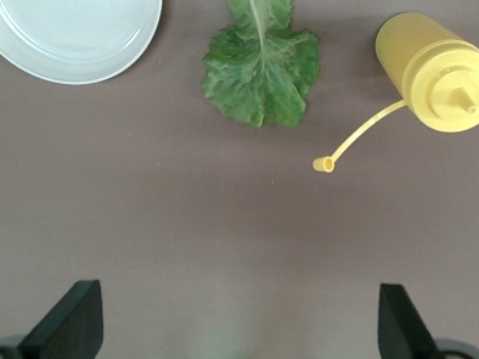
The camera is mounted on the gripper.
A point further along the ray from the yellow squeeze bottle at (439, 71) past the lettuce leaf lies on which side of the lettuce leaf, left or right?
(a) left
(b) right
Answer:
(a)
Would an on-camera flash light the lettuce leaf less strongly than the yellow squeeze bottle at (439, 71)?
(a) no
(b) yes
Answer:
(b)
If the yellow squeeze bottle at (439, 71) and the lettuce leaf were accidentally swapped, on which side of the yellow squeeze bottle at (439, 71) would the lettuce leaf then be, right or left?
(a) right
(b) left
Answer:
(a)
